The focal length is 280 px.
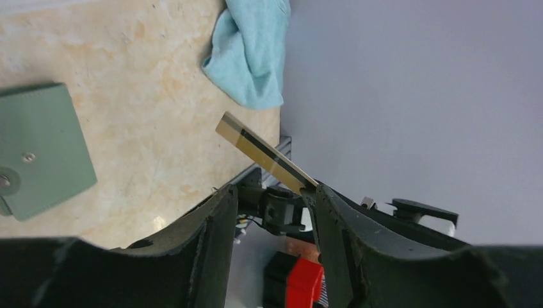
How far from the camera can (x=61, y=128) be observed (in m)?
0.25

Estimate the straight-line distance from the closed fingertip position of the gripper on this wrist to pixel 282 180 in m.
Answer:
0.05

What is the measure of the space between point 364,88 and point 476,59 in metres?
0.24

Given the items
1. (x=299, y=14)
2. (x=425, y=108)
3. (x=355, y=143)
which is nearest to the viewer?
(x=425, y=108)

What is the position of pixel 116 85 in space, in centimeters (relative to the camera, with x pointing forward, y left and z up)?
(30.9, 18.0, 7.8)

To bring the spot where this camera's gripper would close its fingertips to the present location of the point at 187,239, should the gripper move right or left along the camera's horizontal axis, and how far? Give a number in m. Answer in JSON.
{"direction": "left", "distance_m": 0.024}

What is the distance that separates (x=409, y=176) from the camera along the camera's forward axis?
0.75 meters

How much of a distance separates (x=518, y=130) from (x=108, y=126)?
787 millimetres

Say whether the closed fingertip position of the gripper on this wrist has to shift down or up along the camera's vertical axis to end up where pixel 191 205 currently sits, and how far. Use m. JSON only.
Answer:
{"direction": "down", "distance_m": 0.069}

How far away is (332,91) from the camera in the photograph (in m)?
0.76

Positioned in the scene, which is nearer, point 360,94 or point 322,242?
point 322,242

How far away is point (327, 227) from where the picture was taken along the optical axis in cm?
11.4

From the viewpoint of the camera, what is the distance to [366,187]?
2.665 feet

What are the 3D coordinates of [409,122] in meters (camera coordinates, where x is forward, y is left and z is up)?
(0.699, -0.339, 0.081)

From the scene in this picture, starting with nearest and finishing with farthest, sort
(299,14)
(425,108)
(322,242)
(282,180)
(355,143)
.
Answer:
(322,242) → (282,180) → (425,108) → (299,14) → (355,143)

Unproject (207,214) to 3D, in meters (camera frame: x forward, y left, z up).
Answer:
(0.101, 0.025, -0.022)

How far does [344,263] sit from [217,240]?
4.4cm

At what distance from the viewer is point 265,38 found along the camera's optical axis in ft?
1.70

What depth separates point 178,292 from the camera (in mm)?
62

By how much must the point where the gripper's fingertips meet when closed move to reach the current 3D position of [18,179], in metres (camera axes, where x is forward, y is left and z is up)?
(0.072, 0.209, -0.001)

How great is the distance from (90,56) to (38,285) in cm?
31.7

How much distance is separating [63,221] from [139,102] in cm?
15.5

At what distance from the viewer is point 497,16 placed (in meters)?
0.56

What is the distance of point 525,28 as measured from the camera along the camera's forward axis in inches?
21.46

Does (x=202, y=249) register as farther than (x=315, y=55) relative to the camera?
No

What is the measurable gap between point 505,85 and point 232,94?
1.909ft

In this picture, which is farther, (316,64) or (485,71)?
(316,64)
